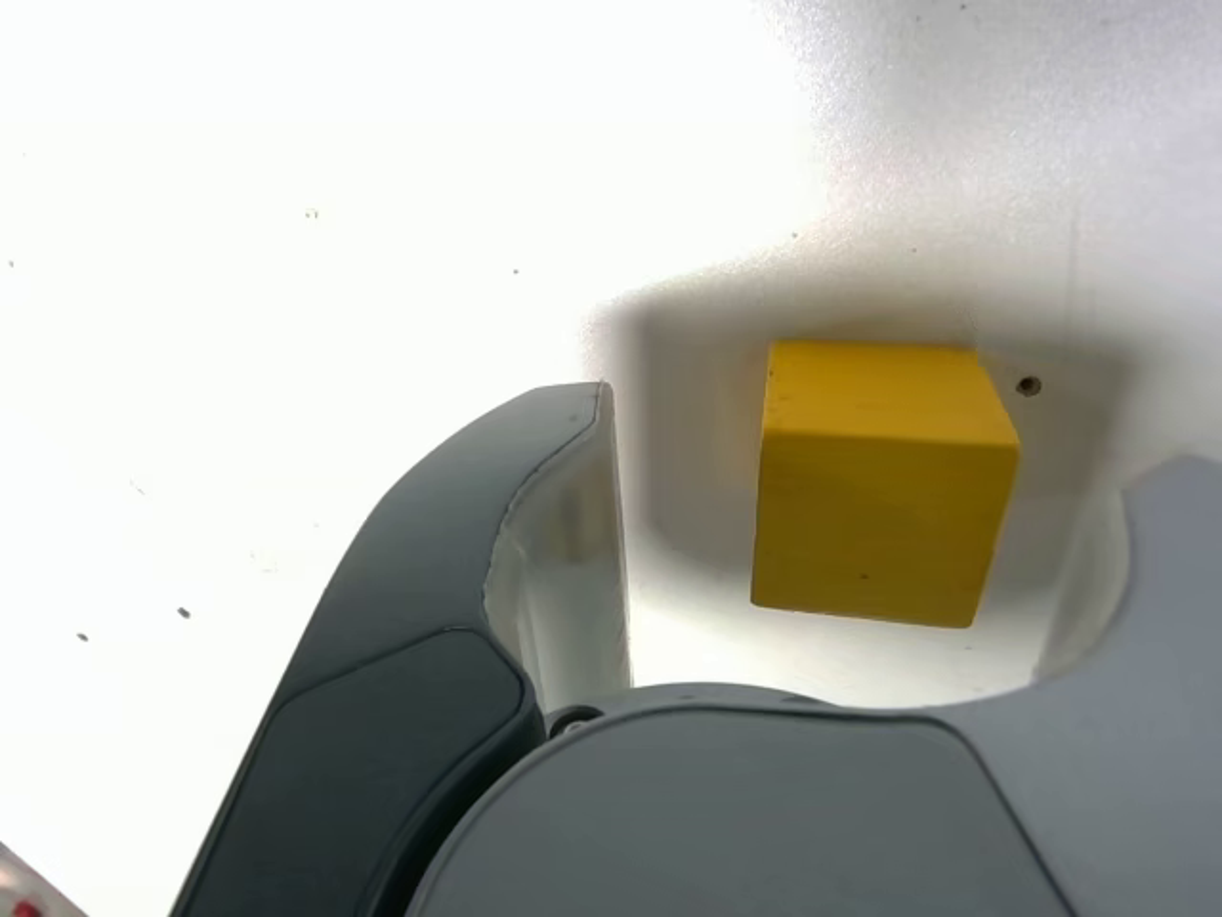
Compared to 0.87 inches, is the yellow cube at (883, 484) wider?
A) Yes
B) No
A) Yes
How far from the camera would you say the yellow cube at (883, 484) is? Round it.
5 inches
